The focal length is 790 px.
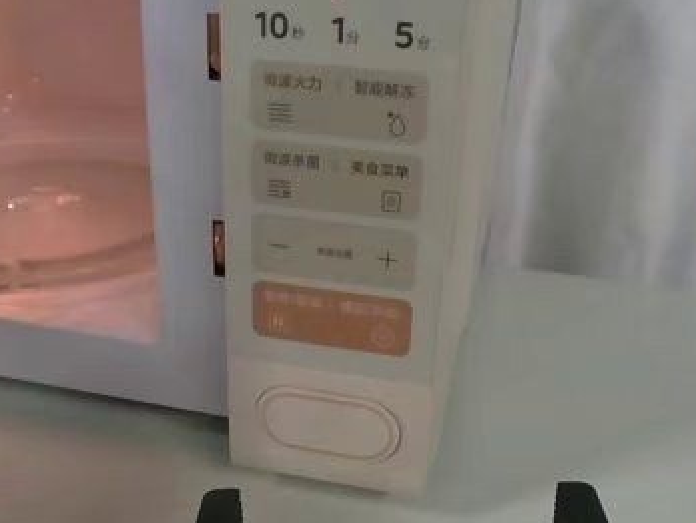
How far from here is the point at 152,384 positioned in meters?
0.34

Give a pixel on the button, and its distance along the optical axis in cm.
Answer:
(320,426), 30.6 cm

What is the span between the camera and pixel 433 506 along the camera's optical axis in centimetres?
32.8

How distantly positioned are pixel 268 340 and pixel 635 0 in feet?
1.32

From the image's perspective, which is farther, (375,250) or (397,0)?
(375,250)

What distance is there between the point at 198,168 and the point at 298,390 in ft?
0.30

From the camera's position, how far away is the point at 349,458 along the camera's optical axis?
31.0cm

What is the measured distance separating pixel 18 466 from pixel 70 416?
0.04 m

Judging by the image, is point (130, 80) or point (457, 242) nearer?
point (457, 242)

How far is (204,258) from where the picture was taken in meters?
0.29

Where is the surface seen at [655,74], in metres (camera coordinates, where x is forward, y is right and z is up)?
(0.560, 0.222, 0.135)

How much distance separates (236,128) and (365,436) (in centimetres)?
12.7

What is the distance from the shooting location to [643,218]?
60.0cm

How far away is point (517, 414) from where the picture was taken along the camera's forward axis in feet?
1.28

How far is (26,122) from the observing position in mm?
599

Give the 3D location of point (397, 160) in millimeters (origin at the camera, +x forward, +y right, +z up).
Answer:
(256, 16, 33)

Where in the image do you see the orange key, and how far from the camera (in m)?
(328, 322), 0.286 m

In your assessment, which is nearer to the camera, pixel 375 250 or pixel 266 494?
pixel 375 250

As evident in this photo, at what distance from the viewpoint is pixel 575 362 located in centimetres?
43.5
